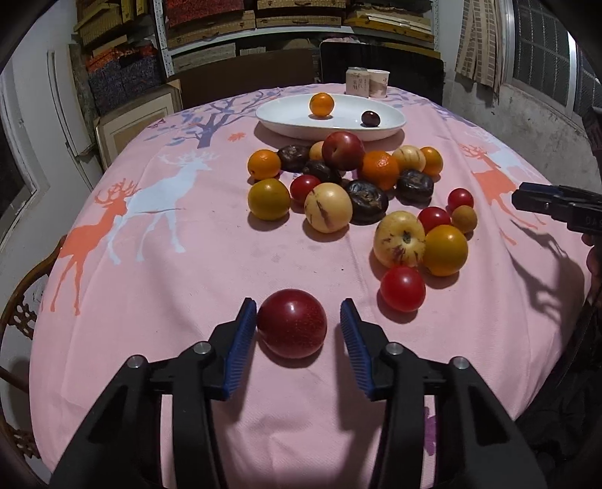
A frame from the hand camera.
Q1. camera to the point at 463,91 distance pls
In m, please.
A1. 1.089 meters

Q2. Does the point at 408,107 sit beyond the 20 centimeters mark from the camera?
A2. Yes

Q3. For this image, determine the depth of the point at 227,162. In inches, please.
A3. 11.5 inches

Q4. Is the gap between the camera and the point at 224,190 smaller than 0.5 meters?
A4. Yes

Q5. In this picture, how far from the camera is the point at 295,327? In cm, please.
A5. 10.6 centimeters

